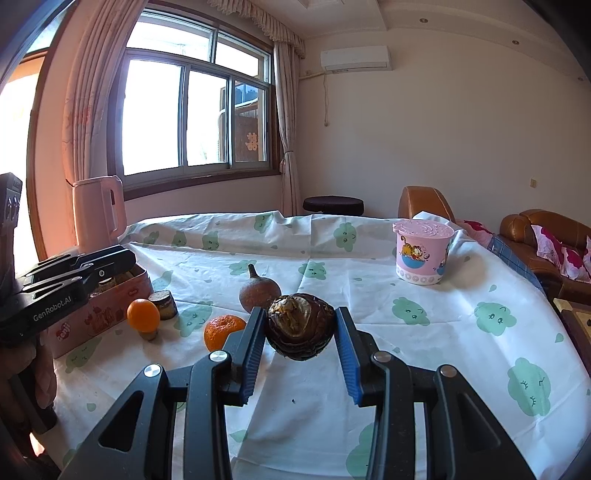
Is the dark brown husked fruit at <300, 325> too wide to fit between gripper fingers opened all the way to 5cm? Write 1 for yes and 0 for no.
=> 0
Down or up in the picture: which way must the pink cartoon tub at <423, 240> go to end up at the dark brown husked fruit at <300, 325>?
=> Down
Given the brown pear-shaped fruit at <259, 290>, is the pink cartoon tub at <423, 240> left or right of it in the image?
=> Right
Compared with the dark brown husked fruit at <300, 325>, which side is the pink cartoon tub at <423, 240> on in the image, left or right?
=> Right
With respect to the dark brown husked fruit at <300, 325>, where is the pink cartoon tub at <423, 240> in depth from the camera: farther or closer?
=> Farther
For the brown pear-shaped fruit at <259, 290> to reach the dark brown husked fruit at <300, 325>, which depth direction relative to the camera is needed: farther or closer?
=> Closer
